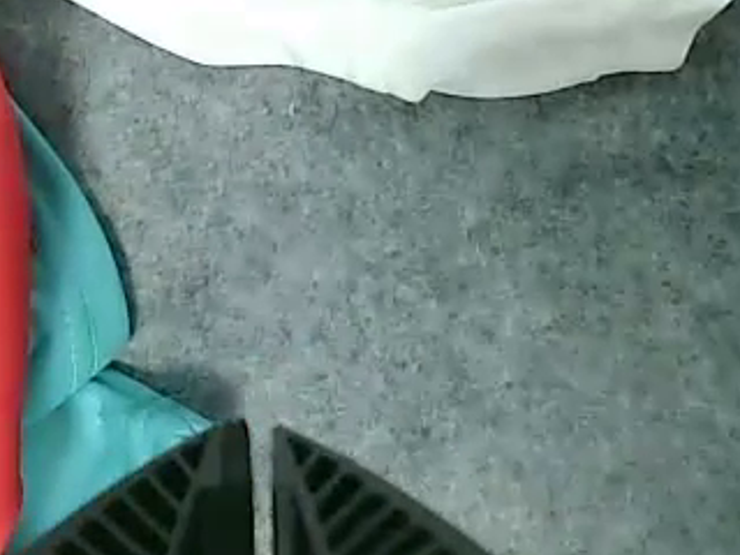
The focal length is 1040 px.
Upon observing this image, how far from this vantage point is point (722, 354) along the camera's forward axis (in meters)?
0.247

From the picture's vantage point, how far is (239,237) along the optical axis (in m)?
0.252

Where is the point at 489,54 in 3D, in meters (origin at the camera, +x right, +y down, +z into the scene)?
(0.028, -0.052, 0.247)

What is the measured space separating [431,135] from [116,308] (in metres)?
0.086

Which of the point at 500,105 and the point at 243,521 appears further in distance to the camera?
the point at 500,105

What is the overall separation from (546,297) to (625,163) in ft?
0.118

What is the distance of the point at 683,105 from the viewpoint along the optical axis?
9.63 inches

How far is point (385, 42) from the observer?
0.813 ft

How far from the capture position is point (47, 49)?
0.829 feet

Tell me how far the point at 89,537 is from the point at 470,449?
0.506ft

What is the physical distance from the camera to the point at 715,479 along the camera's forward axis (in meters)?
0.248

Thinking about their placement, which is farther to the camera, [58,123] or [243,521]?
[58,123]

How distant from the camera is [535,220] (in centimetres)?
24.8

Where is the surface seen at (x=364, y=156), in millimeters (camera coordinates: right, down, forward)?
(-1, -29, 250)

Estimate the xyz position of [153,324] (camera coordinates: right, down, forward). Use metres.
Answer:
(-0.053, 0.012, 0.255)

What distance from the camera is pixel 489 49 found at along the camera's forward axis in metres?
0.247

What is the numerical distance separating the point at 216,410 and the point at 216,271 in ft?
0.112

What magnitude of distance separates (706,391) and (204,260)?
0.402 ft

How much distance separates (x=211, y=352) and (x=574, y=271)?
89mm

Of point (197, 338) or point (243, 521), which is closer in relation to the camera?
point (243, 521)

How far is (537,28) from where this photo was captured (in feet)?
0.806
